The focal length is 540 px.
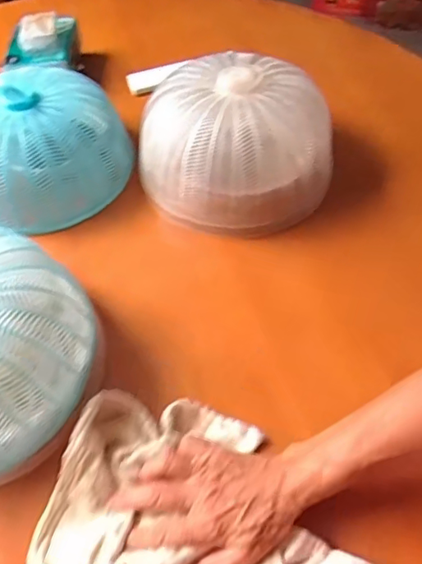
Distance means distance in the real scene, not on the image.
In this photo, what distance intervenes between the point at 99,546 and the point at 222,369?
0.200 metres

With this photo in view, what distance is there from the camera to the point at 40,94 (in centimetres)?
65.1

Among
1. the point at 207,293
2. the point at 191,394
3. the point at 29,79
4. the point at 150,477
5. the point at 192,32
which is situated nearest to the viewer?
the point at 150,477

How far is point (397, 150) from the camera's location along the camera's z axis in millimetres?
743

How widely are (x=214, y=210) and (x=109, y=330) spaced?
18.0cm

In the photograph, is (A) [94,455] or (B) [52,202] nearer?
(A) [94,455]

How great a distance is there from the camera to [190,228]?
25.18 inches

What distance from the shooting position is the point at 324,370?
0.565m

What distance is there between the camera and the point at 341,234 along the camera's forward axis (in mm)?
673

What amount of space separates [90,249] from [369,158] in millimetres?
402

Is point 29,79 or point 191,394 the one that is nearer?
point 191,394

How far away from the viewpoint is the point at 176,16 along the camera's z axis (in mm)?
919

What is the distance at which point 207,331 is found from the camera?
1.905 feet

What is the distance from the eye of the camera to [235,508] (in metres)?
0.425

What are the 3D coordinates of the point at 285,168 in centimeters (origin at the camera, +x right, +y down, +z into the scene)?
(8.3, -12.7, 59.6)

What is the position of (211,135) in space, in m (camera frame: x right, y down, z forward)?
(0.000, -0.157, 0.571)

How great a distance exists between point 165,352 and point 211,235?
153mm

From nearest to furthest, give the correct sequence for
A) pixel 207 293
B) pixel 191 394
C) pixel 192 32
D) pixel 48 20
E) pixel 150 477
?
pixel 150 477 → pixel 191 394 → pixel 207 293 → pixel 48 20 → pixel 192 32

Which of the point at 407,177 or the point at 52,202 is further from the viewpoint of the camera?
the point at 407,177

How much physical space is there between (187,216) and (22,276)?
0.228 m

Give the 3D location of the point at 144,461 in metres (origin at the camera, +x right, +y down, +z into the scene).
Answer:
(-0.057, 0.155, 0.470)

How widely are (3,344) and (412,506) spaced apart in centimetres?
37.8

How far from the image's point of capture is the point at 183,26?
0.919 metres
